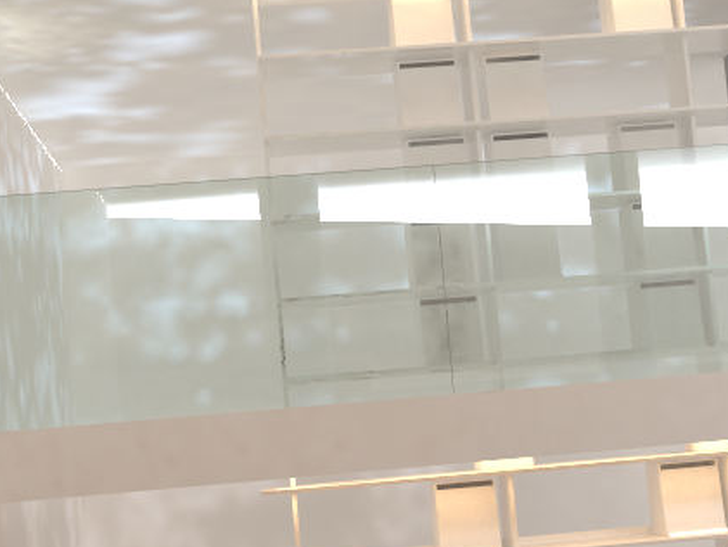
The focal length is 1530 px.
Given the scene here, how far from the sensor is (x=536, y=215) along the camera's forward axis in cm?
512

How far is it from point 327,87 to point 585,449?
4091 millimetres

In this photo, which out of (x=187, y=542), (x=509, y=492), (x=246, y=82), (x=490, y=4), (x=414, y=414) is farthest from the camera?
(x=187, y=542)

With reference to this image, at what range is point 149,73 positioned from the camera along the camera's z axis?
7935mm

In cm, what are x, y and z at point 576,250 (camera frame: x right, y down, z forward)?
(71, -8, 511)

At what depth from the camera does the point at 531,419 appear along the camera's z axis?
493 centimetres

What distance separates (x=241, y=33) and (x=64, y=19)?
34.9 inches

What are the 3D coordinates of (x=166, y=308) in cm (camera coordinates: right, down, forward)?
(-64, 12, 500)

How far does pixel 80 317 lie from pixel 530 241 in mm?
1499

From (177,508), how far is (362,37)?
12.8 feet

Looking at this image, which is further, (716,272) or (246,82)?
(246,82)

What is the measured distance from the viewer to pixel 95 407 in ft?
16.2

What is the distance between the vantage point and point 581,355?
5075 millimetres

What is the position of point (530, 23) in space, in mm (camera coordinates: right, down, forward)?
(819, -1231, 7580)

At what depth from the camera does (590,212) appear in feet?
16.8

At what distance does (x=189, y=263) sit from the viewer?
5018 millimetres

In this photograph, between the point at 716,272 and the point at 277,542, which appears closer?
the point at 716,272

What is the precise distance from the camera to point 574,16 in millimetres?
7521

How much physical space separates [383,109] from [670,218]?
432 cm

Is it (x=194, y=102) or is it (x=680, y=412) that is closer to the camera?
(x=680, y=412)

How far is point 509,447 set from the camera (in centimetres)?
492

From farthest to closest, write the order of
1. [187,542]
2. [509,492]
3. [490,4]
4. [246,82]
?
[187,542]
[246,82]
[490,4]
[509,492]

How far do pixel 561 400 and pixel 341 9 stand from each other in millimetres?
2761
